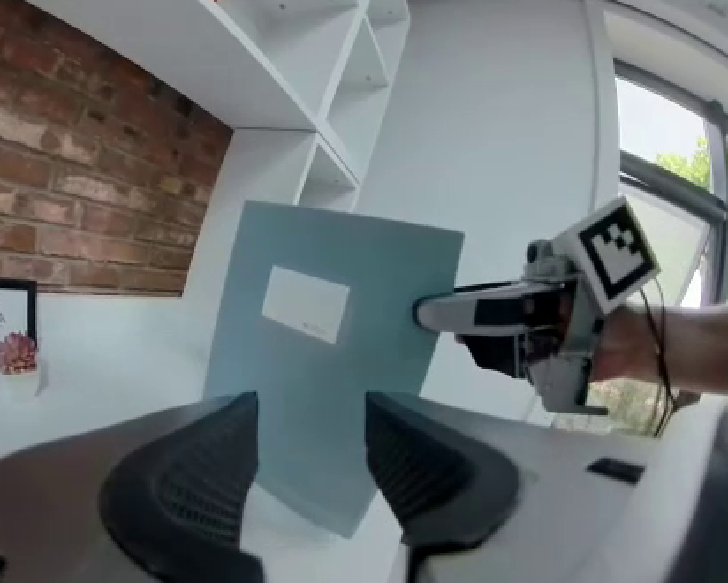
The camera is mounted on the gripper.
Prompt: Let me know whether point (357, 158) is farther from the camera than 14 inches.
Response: Yes.

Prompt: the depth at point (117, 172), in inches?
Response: 13.7 inches.

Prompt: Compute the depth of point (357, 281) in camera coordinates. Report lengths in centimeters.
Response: 22.4 centimeters.

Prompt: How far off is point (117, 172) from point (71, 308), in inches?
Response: 10.9 inches.

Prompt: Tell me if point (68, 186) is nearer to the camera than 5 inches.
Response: No.

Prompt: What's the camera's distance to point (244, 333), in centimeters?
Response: 25.4 centimeters.

